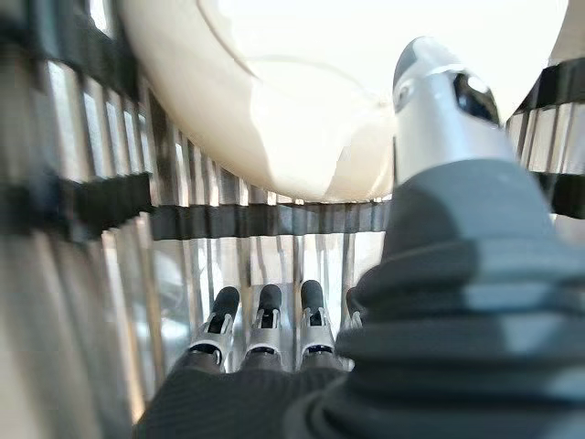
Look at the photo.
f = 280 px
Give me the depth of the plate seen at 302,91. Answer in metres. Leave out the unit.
0.098
